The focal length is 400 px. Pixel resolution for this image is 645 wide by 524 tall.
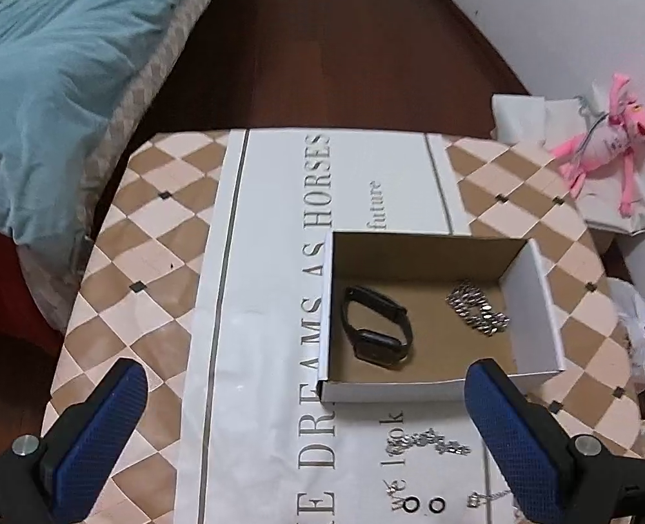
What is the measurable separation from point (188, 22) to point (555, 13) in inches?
42.75

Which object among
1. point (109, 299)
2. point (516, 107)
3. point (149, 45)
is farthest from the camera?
point (516, 107)

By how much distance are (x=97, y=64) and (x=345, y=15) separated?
1.59 metres

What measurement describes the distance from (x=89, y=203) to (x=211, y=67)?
1132 millimetres

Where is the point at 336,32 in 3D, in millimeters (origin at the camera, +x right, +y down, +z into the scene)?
(71, -1007, 1534)

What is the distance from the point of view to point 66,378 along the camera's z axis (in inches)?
11.68

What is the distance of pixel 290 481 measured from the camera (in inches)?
10.53

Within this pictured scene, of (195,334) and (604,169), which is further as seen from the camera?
(604,169)

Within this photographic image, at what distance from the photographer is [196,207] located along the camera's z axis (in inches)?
16.00

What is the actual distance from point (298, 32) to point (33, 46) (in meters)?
1.41

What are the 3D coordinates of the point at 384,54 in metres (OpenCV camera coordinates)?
(0.257, -0.834, 1.430)

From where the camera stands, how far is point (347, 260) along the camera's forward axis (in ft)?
1.10

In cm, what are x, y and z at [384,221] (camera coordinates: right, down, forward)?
(6.3, -4.1, 40.1)

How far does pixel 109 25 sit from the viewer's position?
46.7 centimetres

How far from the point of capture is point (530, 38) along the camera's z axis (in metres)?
1.09

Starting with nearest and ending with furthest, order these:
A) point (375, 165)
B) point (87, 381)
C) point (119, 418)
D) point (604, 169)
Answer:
point (119, 418) < point (87, 381) < point (375, 165) < point (604, 169)

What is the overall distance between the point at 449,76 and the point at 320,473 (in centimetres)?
148.9

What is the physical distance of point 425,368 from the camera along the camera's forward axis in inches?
12.49

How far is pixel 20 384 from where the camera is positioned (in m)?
0.69

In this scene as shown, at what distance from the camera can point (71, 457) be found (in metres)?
0.06

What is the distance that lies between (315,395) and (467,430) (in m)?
0.13

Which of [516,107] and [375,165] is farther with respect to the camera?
[516,107]

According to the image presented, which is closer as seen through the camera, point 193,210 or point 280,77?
point 193,210
